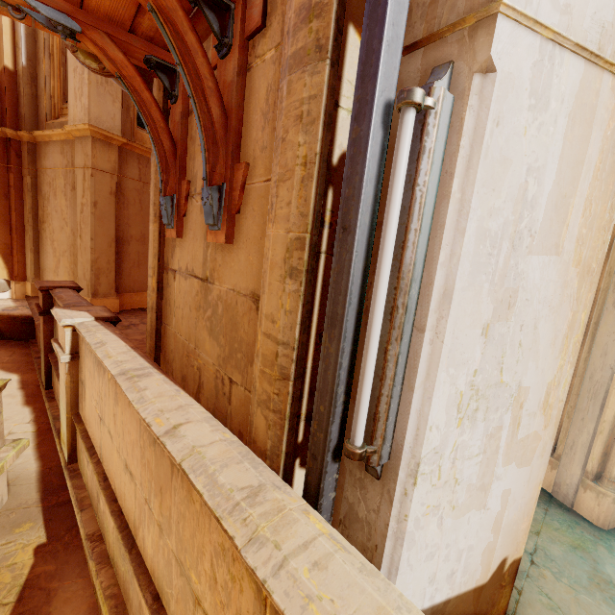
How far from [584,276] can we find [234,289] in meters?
1.96

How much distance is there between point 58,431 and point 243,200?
4.59 meters

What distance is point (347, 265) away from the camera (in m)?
1.26

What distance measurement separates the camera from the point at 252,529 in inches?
45.7

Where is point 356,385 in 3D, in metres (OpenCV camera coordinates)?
(0.26, 0.42, 1.64)

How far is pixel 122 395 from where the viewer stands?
7.64 feet

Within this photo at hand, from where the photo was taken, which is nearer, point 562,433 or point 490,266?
point 490,266

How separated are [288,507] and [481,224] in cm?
141

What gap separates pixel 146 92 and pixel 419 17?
223 centimetres

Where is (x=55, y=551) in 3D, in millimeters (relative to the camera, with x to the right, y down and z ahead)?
(-2999, 2896, 3656)

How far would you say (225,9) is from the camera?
1892 mm

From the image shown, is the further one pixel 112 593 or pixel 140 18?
pixel 112 593

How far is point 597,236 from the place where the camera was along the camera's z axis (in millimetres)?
1514

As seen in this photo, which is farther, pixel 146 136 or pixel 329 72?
pixel 146 136

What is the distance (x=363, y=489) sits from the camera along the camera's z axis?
1.61 meters

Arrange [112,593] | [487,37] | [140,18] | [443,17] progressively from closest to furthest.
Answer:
[487,37] < [443,17] < [140,18] < [112,593]

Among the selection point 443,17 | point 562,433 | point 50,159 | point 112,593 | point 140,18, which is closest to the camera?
point 443,17

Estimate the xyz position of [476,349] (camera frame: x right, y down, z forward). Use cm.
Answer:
(76, 19, 139)

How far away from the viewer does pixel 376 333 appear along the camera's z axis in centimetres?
128

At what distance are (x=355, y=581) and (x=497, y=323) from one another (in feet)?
3.80

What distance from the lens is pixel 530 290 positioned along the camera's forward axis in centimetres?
143

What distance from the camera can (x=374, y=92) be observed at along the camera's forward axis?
3.74ft

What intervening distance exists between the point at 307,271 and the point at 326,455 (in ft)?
2.78
